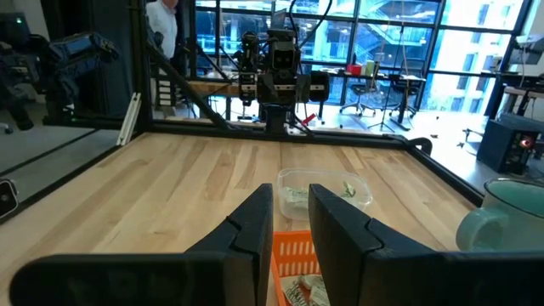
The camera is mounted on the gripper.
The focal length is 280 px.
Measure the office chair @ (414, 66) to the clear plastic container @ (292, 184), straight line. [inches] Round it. about 165 inches
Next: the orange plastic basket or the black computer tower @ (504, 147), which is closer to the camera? the orange plastic basket
